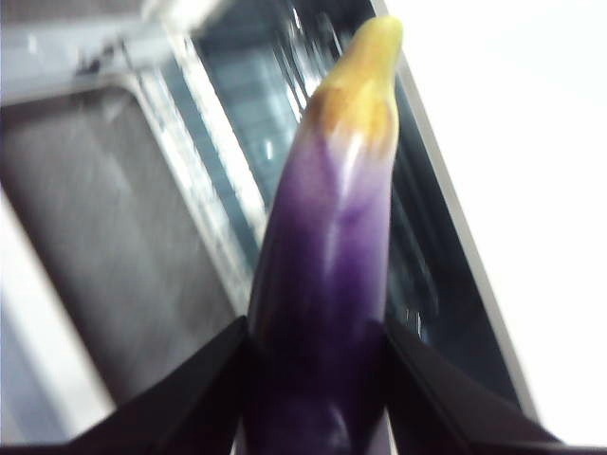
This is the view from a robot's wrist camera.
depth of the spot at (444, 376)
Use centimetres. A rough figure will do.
approximately 8 centimetres
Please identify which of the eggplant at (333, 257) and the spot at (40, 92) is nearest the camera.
the eggplant at (333, 257)
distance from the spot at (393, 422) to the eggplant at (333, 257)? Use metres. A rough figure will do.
approximately 0.04 metres
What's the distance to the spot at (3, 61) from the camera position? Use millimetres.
approximately 248 millimetres
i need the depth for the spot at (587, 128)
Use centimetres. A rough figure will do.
approximately 22 centimetres
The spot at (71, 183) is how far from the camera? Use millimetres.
approximately 262 millimetres
